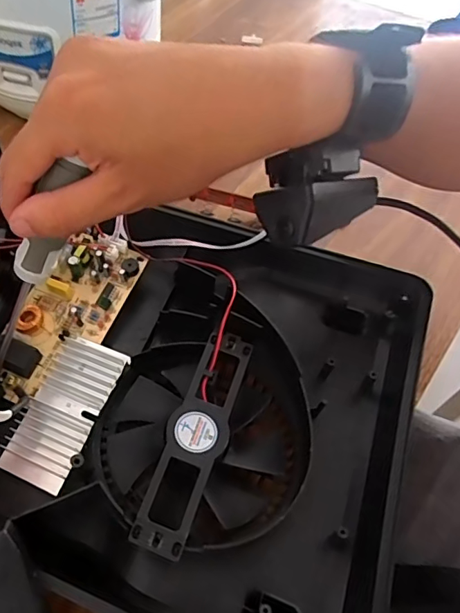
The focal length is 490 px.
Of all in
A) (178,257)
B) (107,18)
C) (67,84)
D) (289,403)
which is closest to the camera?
(67,84)

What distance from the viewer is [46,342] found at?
0.335 meters

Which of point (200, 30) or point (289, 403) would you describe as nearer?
point (289, 403)

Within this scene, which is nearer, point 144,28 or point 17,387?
point 17,387

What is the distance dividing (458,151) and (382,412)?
0.551 ft

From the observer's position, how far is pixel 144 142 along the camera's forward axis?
0.192 metres

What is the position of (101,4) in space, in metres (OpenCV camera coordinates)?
(-0.116, -0.264, 0.426)

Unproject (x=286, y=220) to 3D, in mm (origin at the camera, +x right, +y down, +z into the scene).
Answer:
(25, -42, 249)

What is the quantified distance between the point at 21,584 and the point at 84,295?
0.205m

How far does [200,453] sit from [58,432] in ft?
0.300

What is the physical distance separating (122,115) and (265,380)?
209 mm

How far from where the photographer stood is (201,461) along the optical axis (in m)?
0.282

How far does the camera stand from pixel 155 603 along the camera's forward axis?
25.2 cm

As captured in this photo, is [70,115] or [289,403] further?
[289,403]

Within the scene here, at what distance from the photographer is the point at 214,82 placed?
0.639 feet

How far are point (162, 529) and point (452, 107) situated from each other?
0.914 ft

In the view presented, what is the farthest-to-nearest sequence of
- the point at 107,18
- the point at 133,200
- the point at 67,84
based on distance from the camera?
the point at 107,18 > the point at 133,200 > the point at 67,84

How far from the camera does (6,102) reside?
493 millimetres

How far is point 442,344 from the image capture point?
1.331 feet

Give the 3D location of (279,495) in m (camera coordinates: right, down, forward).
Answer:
(0.028, 0.117, 0.308)

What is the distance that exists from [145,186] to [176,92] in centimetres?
3.8

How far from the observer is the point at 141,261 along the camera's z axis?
0.376 m

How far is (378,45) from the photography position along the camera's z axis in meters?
0.224
